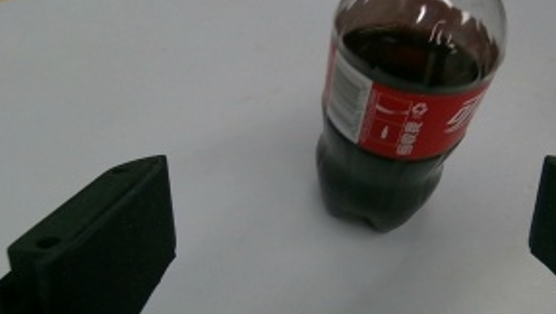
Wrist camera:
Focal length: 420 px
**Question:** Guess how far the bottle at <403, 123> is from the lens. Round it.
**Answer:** Approximately 6 in

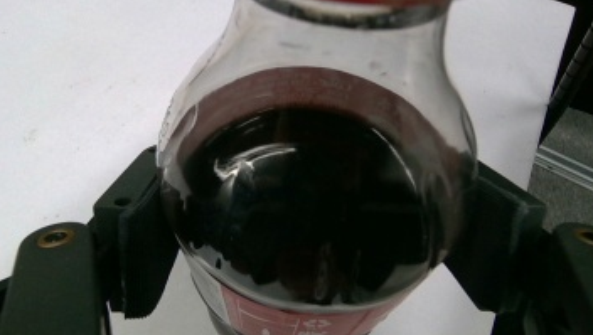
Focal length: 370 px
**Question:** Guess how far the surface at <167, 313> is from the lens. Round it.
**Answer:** Approximately 7 in

